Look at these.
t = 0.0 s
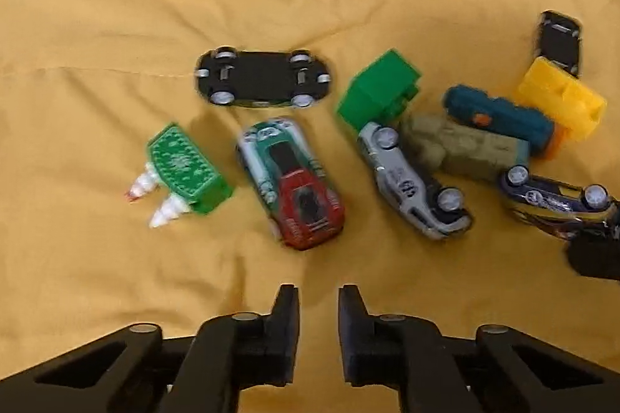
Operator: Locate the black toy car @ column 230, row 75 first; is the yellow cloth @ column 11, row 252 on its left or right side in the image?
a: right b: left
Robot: b
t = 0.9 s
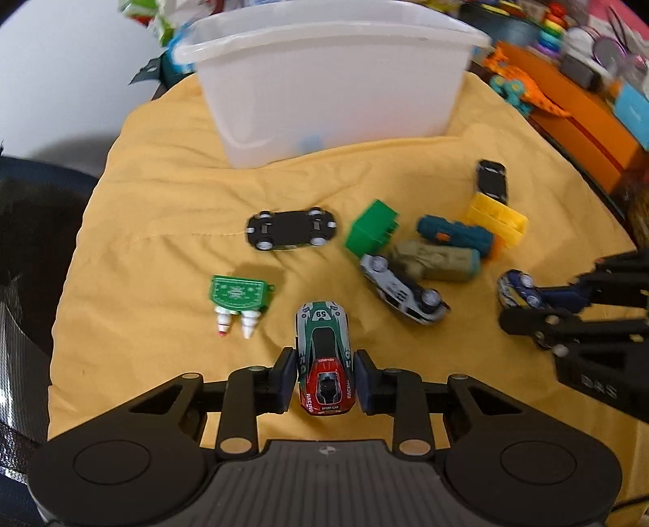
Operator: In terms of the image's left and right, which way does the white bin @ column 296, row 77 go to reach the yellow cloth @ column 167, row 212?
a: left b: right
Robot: a
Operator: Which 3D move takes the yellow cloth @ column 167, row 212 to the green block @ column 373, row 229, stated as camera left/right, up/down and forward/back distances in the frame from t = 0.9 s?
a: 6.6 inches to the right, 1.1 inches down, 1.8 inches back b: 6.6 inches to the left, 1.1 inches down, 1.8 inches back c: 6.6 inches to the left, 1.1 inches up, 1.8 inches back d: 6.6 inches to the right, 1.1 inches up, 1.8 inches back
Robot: a
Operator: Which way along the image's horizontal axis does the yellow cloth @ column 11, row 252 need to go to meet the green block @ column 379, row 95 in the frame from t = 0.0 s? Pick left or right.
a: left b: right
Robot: b
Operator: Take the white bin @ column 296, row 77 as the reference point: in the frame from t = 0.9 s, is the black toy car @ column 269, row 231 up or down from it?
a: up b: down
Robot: b
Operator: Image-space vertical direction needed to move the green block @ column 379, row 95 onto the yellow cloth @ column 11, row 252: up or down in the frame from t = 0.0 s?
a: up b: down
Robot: b
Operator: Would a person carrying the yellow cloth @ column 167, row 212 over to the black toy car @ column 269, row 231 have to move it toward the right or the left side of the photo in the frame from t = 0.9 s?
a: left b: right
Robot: b
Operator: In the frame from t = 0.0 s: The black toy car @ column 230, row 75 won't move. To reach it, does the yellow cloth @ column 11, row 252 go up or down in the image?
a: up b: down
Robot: a
